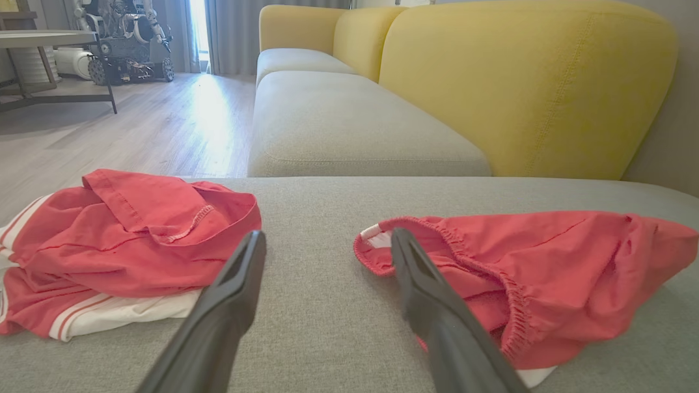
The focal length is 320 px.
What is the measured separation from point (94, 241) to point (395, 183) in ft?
1.257

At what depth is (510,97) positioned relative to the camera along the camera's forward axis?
2.569ft

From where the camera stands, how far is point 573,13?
2.207 ft

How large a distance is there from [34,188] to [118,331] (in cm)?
131.8

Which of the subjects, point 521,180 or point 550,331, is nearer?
point 550,331

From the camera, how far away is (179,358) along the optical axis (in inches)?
2.31

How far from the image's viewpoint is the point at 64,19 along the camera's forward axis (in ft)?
9.169

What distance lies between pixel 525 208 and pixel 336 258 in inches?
11.25

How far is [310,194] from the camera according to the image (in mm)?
440

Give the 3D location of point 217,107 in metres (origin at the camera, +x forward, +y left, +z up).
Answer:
(2.253, 0.954, 0.642)

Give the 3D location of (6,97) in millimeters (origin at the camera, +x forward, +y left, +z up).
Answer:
(1999, 2419, 712)

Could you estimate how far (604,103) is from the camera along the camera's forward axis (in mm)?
692

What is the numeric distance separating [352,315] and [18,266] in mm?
290

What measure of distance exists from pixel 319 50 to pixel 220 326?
3019 mm

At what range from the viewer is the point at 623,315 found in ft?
0.779

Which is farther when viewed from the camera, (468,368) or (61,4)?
(61,4)

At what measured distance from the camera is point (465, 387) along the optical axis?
0.194 ft

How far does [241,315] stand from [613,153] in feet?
3.112

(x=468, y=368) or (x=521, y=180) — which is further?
(x=521, y=180)

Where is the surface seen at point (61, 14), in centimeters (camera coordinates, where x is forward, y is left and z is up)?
(277.4, 272.5, 174.1)

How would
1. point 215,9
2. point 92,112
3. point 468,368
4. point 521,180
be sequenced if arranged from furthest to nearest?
point 215,9
point 92,112
point 521,180
point 468,368

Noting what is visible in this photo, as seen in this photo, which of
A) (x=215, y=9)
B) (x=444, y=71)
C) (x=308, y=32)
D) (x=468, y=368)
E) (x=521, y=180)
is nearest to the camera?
(x=468, y=368)

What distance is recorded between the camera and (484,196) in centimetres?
47.2
